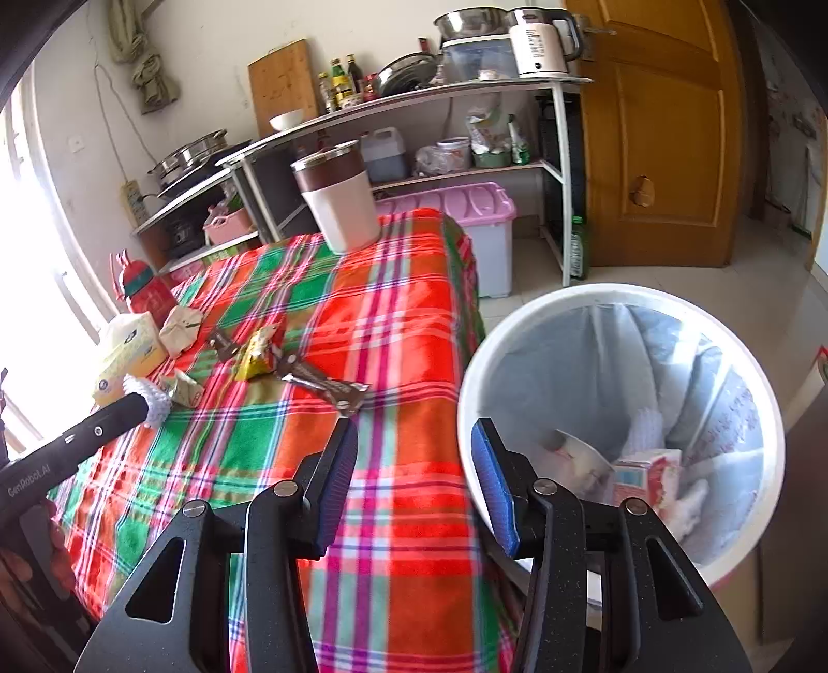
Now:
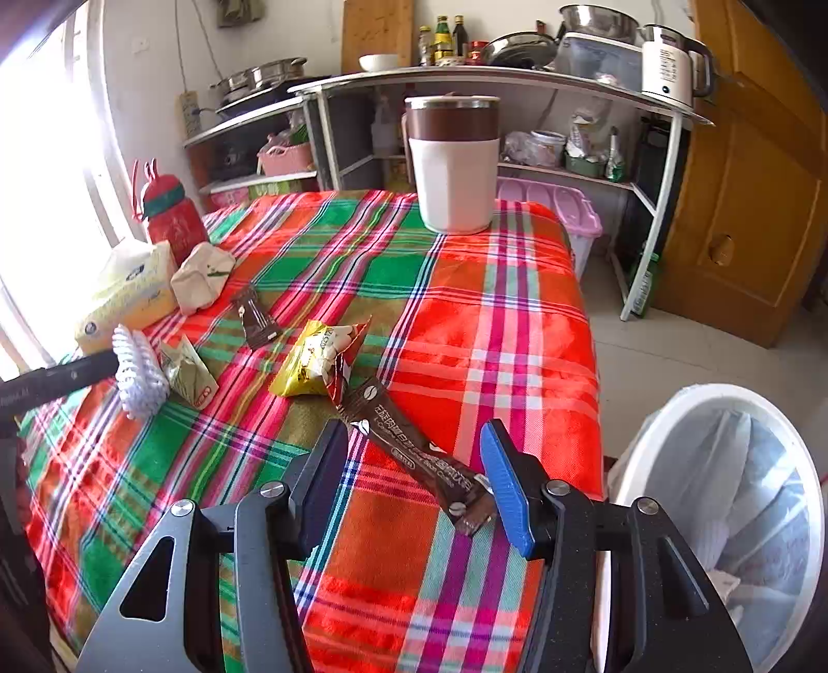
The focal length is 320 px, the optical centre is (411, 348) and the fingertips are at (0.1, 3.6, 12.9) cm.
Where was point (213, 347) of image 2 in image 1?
[198, 370]
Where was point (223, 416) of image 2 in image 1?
[210, 405]
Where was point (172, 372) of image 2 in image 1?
[172, 392]
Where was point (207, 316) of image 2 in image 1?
[190, 354]
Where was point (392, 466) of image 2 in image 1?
[309, 396]
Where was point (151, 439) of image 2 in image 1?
[163, 438]
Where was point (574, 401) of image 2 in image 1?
[424, 329]
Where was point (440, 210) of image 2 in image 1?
[337, 239]
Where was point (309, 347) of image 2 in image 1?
[252, 343]
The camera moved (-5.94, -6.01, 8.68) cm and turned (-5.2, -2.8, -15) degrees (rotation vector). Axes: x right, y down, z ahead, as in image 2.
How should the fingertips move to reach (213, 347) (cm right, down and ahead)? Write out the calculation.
Same point in image 1: (198, 370)
Lens distortion: too large to triangulate
Depth ≈ 21.1 cm
Right of the camera ≈ -15.1 cm
Down from the camera ≈ -0.1 cm
Offset = (right, down, depth) − fingertips = (-15.1, -0.1, 21.1) − (0.1, 3.6, 12.9) = (-15.2, -3.7, 8.2) cm
Would the fingertips close on that exact spot? no
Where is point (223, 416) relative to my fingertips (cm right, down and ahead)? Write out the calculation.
Same point in image 1: (210, 405)
Lens distortion: too large to triangulate
Depth ≈ 17.0 cm
Right of the camera ≈ -11.6 cm
Down from the camera ≈ 4.2 cm
Offset = (right, down, depth) − fingertips = (-11.6, 4.2, 17.0) − (0.1, 3.6, 12.9) = (-11.7, 0.6, 4.1) cm
Would the fingertips close on that exact spot? no
